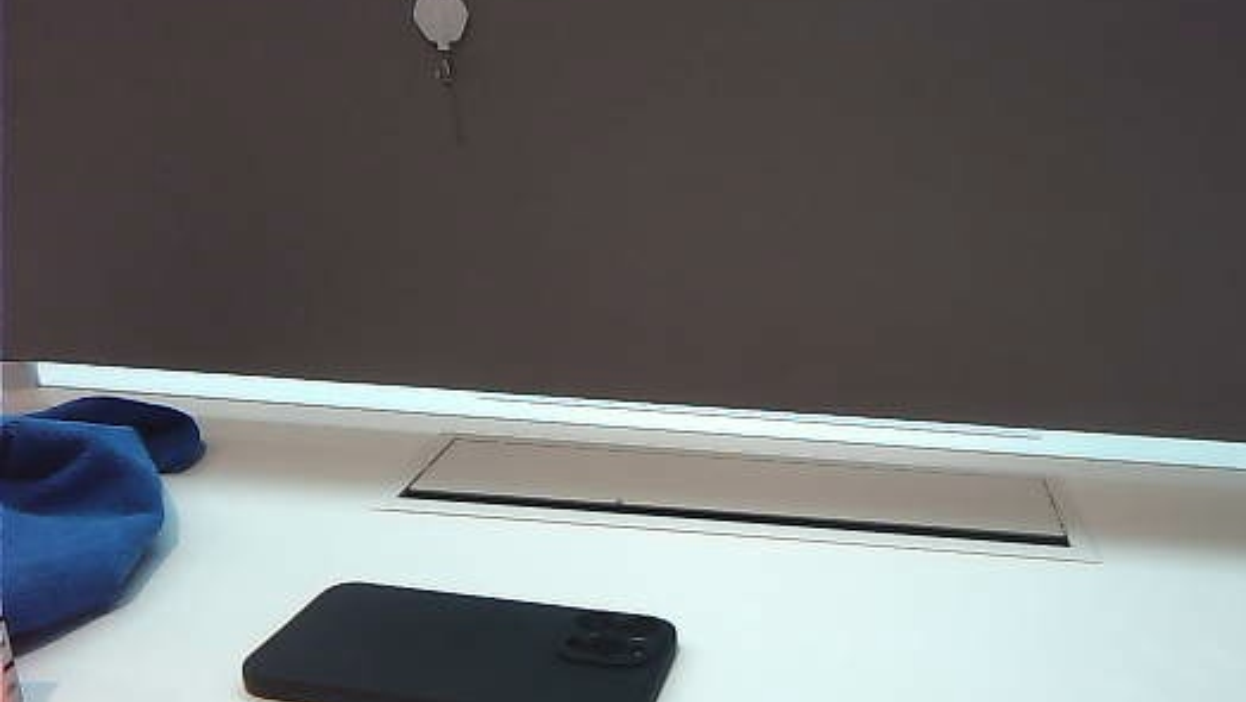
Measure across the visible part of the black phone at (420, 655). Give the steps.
Physical size ≈ 16.5 cm
Endpoints: (270, 638), (662, 683)
Size in the image = sqrt((662 - 270)^2 + (683 - 638)^2) = 395 px
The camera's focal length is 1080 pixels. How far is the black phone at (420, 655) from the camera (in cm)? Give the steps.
Depth = focal length * physical size / size in the image = 1080 * 16.5 / 395 = 45.1 cm
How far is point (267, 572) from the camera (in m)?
0.52
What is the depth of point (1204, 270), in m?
0.66
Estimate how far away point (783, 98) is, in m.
0.64
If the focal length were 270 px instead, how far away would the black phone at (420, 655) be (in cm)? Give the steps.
Depth = focal length * physical size / size in the image = 270 * 16.5 / 395 = 11.3 cm
